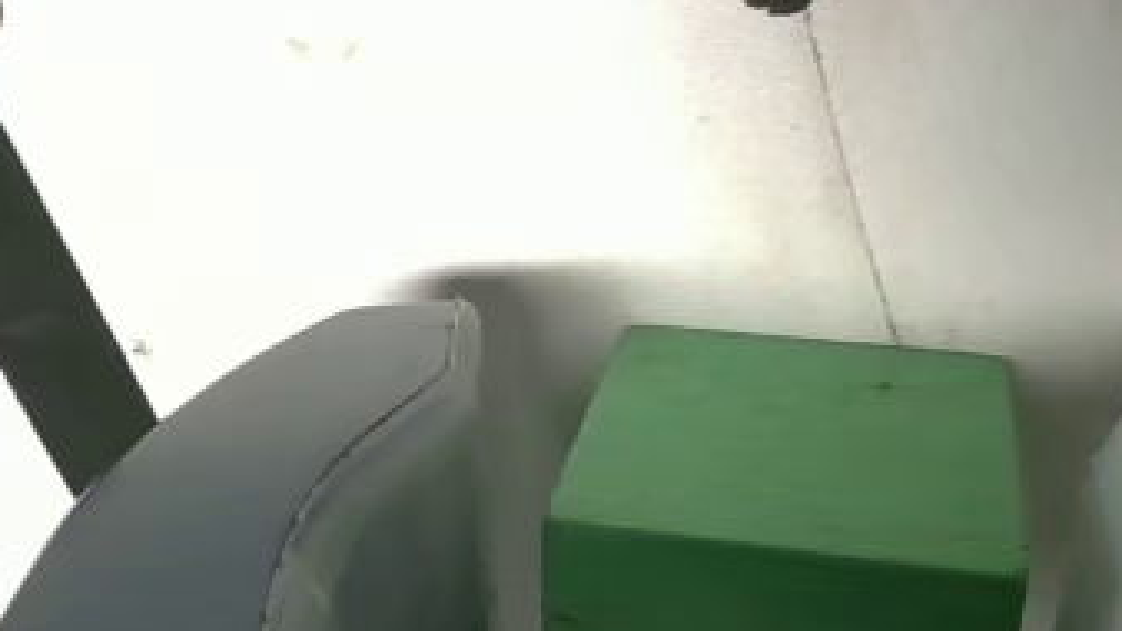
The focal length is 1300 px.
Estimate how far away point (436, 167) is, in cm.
14.1
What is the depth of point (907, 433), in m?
0.122
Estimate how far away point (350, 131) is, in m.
0.142
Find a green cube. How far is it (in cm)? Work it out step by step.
Position in the image: (785, 526)
Edges: (547, 571), (1024, 593)
Size in the image = √((1024 − 547)² + (593 − 571)²) = 478 px
True size ≈ 3.9 cm
Depth = focal length × true size / size in the image = 1300 × 3.9 / 478 = 10.6 cm
